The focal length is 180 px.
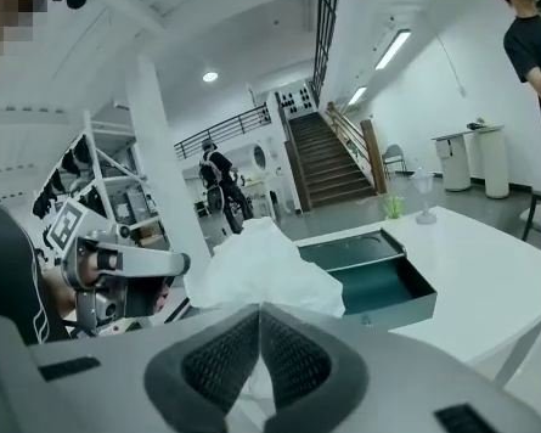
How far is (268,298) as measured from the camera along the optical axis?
0.388 ft

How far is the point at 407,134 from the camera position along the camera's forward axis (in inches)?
122.92

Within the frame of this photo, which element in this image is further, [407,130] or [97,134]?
[407,130]

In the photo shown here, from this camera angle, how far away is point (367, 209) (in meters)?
2.494

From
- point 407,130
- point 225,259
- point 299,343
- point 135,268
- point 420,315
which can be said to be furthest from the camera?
point 407,130

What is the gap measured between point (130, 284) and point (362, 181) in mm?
3684

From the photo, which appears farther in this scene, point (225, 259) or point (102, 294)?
point (102, 294)

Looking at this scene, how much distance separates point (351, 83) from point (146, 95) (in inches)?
169.85

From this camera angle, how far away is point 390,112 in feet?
11.114

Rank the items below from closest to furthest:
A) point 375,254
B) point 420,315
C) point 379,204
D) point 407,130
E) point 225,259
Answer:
1. point 225,259
2. point 420,315
3. point 375,254
4. point 379,204
5. point 407,130

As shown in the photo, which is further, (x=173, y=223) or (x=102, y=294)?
(x=173, y=223)

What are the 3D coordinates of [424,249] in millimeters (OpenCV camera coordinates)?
(411, 90, 406)

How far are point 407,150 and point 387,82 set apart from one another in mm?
1531

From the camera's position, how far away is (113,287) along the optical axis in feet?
0.611

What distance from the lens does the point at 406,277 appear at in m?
0.320

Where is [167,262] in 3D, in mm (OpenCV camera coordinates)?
(-113, 51, 182)

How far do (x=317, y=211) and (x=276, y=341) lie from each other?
3177 millimetres

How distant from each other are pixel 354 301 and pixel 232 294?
0.322 meters

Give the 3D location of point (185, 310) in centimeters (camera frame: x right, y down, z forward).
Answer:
(-86.6, 97.6, 165.9)

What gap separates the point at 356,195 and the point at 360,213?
80.6 centimetres

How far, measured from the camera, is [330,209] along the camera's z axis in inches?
117.92

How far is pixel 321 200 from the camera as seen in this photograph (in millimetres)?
3319

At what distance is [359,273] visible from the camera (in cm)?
35.7
